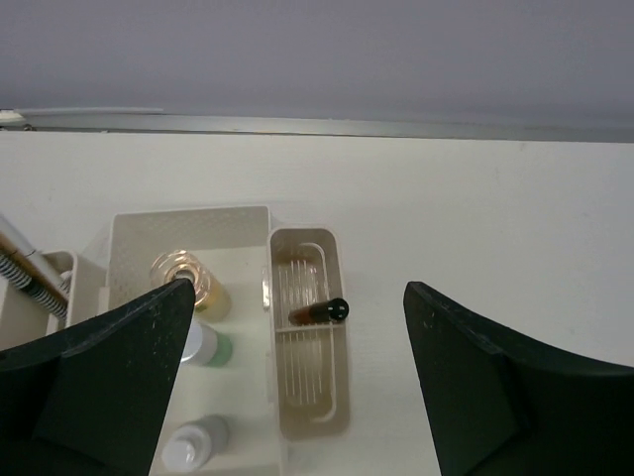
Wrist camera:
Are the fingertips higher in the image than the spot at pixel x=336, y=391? yes
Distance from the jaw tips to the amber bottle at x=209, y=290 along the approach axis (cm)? 7.5
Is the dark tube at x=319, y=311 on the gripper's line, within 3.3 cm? no
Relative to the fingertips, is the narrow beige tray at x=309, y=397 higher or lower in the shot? lower
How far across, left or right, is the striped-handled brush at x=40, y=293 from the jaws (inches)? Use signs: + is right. -6.8
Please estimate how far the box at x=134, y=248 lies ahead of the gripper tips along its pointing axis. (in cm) 11.2
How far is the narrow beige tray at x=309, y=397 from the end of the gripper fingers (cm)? 11.6
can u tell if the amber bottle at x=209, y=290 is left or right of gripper left
